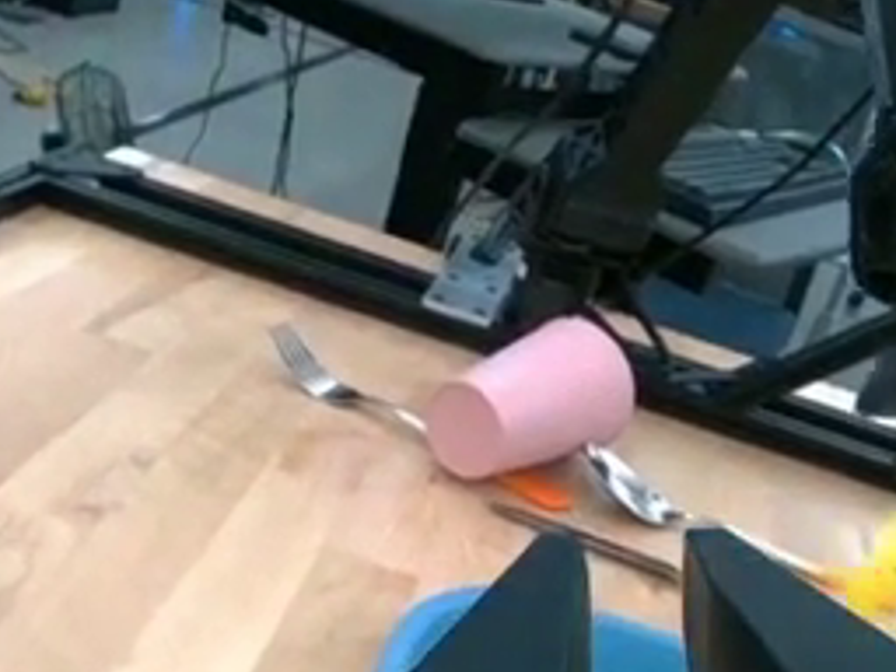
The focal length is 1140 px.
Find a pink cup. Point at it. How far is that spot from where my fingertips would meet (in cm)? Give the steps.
Where the fingertips would meet: pixel (624, 567), depth ≈ 11.0 cm
Pink cup: pixel (540, 393), depth ≈ 60.7 cm
Forward = object depth - fingertip depth = 60.7 - 11.0 = 49.7 cm
Right of the fingertips ≈ 0.1 cm
Down from the fingertips ≈ -0.6 cm
Straight-line distance = sqrt(forward^2 + right^2 + down^2) = sqrt(49.7^2 + 0.1^2 + (-0.6)^2) = 49.7 cm
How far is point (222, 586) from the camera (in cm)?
48.0
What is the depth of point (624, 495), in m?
0.631
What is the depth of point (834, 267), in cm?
108.1
